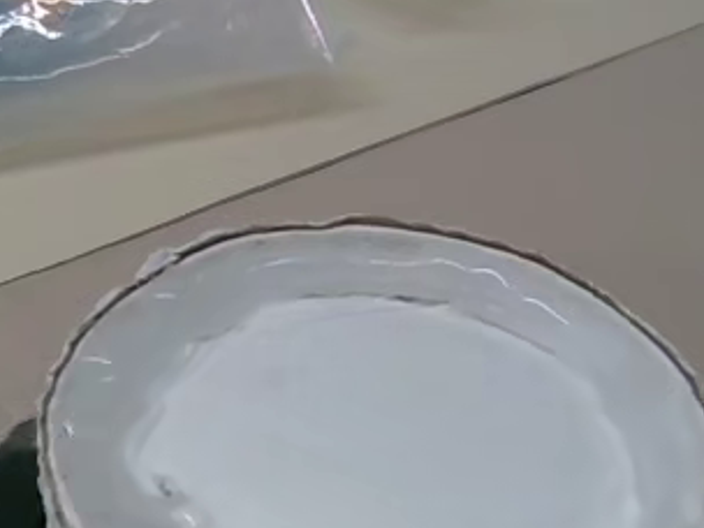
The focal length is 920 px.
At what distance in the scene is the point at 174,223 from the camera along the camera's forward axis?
24.6cm

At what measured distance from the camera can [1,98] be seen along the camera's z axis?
0.891ft

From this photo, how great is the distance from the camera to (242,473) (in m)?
0.06

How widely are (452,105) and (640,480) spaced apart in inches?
10.30

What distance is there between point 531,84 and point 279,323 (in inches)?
11.01

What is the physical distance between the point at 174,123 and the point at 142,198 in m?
0.04

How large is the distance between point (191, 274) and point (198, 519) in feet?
0.08

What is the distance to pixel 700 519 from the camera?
6.5cm

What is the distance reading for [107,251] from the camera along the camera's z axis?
0.764ft

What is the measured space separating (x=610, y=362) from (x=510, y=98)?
26.6 centimetres

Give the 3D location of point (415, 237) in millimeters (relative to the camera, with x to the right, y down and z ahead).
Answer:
(6, -2, 84)

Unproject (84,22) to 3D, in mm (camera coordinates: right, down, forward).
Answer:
(-86, -78, 299)

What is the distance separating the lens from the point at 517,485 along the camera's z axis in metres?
0.07

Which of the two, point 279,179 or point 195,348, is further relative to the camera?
point 279,179

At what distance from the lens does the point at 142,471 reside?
62 millimetres

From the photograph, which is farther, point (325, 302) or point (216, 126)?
point (216, 126)

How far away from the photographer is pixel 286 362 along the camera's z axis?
0.07 metres

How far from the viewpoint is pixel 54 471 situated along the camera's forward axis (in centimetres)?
6.1

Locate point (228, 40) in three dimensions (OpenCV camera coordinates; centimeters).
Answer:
(-4.0, -7.2, 30.3)

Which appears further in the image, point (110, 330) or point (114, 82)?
point (114, 82)
